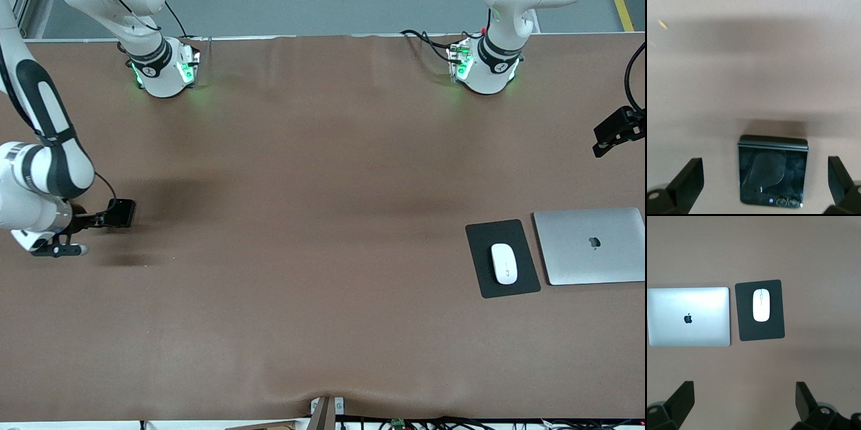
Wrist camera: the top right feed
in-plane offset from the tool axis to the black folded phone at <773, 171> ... Right 0.5 centimetres, down 3.7 centimetres.
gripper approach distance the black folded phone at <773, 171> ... 5.0 centimetres.
